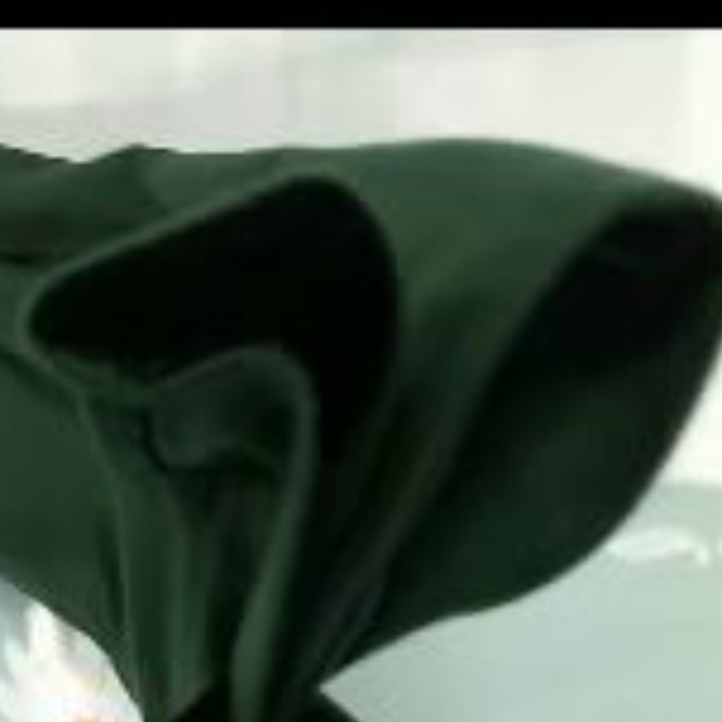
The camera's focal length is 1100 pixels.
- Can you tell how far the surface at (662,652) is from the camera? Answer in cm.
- about 32.1 centimetres
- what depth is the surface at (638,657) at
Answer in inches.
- about 12.8 inches
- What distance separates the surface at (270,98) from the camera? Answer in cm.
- about 36.1 centimetres
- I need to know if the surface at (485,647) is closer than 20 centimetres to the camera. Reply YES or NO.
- NO
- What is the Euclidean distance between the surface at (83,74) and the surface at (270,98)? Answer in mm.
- about 75 millimetres
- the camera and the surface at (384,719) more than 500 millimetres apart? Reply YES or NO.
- NO
